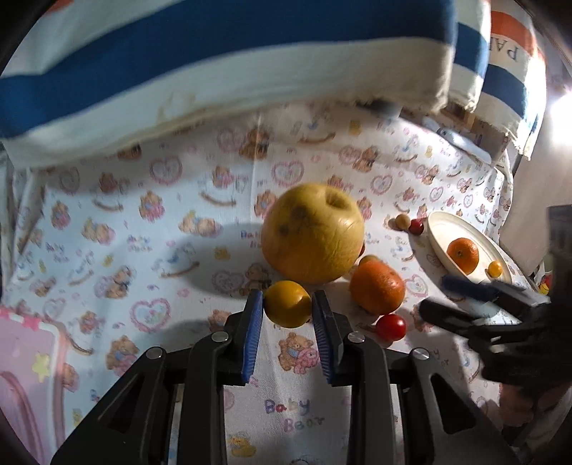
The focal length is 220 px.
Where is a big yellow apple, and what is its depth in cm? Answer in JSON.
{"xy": [312, 230], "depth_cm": 15.3}
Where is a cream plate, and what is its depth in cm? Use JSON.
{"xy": [445, 228], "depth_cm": 30.2}
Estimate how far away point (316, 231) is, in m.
0.152
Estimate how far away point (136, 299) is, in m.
0.150
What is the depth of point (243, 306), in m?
0.168
